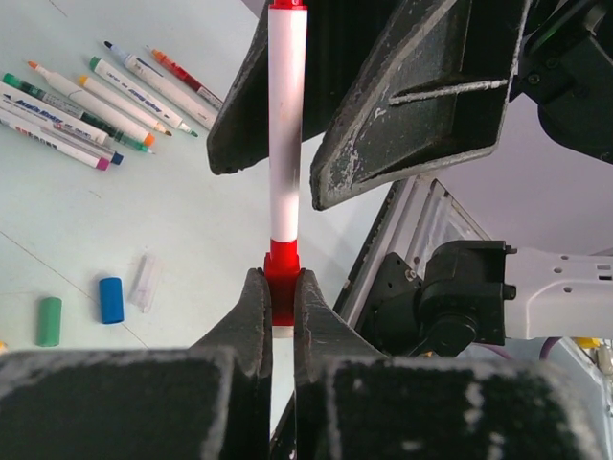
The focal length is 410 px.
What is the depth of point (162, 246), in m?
0.34
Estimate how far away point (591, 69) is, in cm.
18.1
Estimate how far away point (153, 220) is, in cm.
34.6
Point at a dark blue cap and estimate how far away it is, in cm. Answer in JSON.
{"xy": [110, 283], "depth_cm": 29.5}
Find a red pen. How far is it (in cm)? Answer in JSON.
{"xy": [161, 57], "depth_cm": 41.7}
